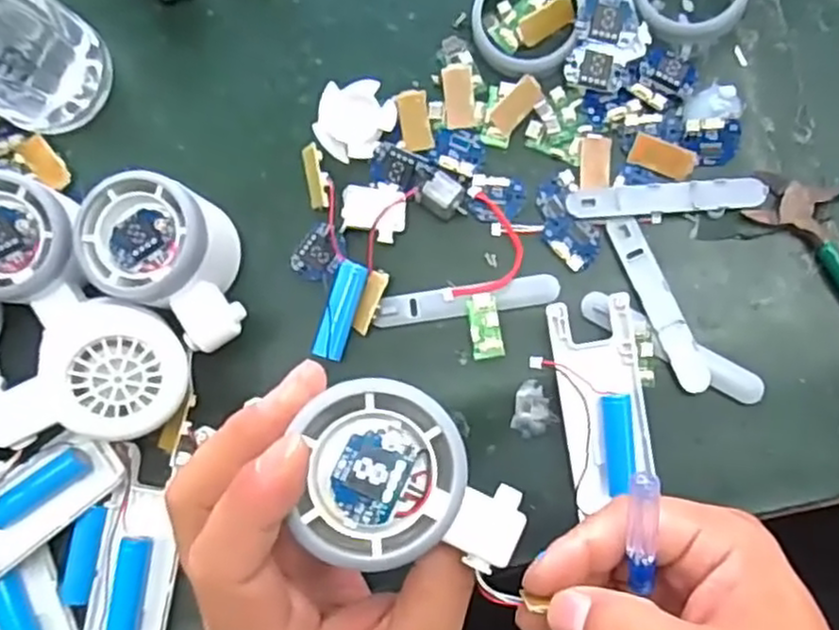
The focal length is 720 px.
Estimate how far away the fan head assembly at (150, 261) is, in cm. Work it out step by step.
Endpoints: (80, 206), (246, 311)
Real size ≈ 9.6 cm
Size in the image = √((246 − 80)² + (311 − 206)²) = 196 px
Depth = focal length × real size ÷ size in the image = 720 × 9.6 ÷ 196 = 35.3 cm
